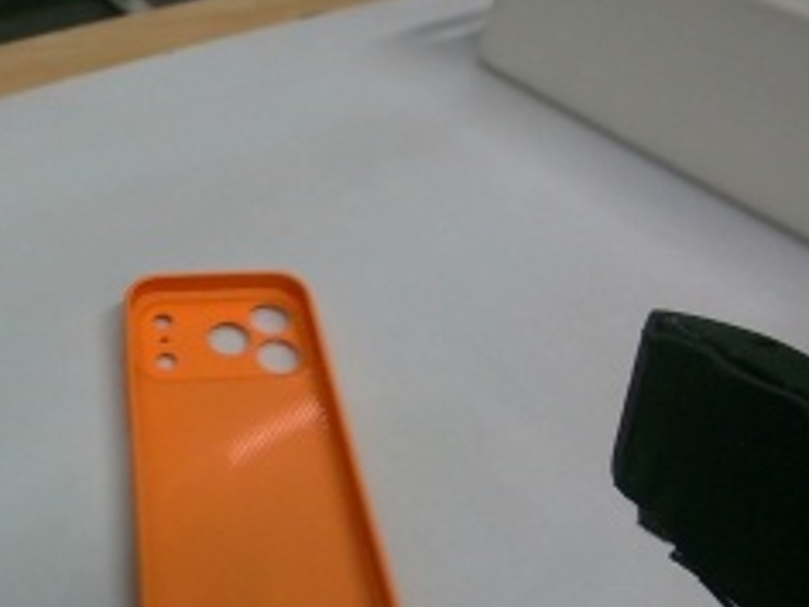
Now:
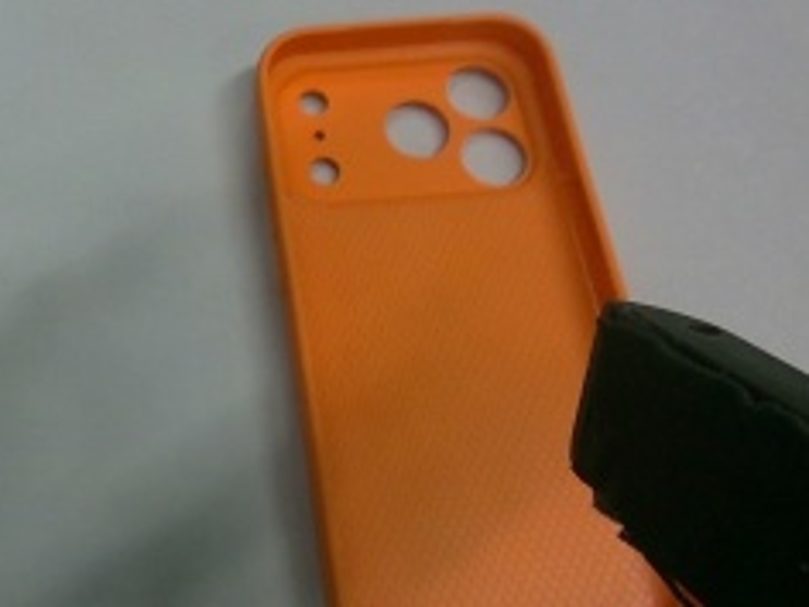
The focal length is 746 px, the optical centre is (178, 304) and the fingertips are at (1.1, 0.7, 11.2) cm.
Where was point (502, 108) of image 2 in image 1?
[285, 328]
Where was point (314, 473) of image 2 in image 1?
[136, 544]
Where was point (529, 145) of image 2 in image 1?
[302, 350]
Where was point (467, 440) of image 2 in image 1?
[247, 522]
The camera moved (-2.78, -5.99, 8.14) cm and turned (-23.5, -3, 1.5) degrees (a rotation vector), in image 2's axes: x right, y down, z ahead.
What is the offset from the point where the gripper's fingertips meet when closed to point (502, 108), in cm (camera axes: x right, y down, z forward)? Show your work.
Same point in image 1: (285, 328)
Lens distortion: small
With the camera's turn undone = (285, 328) rotated by (23.5, 3, -1.5) degrees = (332, 3)
Disparity in x = 332 - 502 = -170 px
Pixels from centre = 332 - 178 = 154 px
Depth = (focal length · move right - pixels from centre · move ahead) / disparity = (746 · (-2.78) - 154 · 8.14) / (-170) = (-2073.88 - 1253.56) / (-170) = -3327.44 / (-170) = 19.6 cm
Right of the camera = (x - centre x) · depth / focal length = (502 - 178) · 19.6 / 746 = 8.5 cm
Down from the camera = (y - centre y) · depth / focal length = (108 - 304) · 19.6 / 746 = -5.1 cm
From the fingertips = (right, down, depth) - fingertips = (8.5, -5.1, 19.6) - (1.1, 0.7, 11.2) = (7.4, -5.8, 8.4) cm
Is that point where the fingertips would close? no
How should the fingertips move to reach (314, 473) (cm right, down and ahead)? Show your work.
Same point in image 1: (136, 544)
Lens distortion: small
With the camera's turn undone = (136, 544) rotated by (23.5, 3, -1.5) degrees = (179, 230)
Disparity in y = 230 - 473 = -243 px
Pixels from centre = 230 - 304 = -74 px
Depth = (focal length · move down - pixels from centre · move ahead) / disparity = (746 · (-5.99) - (-74) · 8.14) / (-243) = (-4468.54 - (-602.36)) / (-243) = -3866.18 / (-243) = 15.9 cm
Right of the camera = (x - centre x) · depth / focal length = (314 - 178) · 15.9 / 746 = 2.9 cm
Down from the camera = (y - centre y) · depth / focal length = (473 - 304) · 15.9 / 746 = 3.6 cm
From the fingertips = (right, down, depth) - fingertips = (2.9, 3.6, 15.9) - (1.1, 0.7, 11.2) = (1.8, 2.9, 4.7) cm
Is that point where the fingertips would close? no
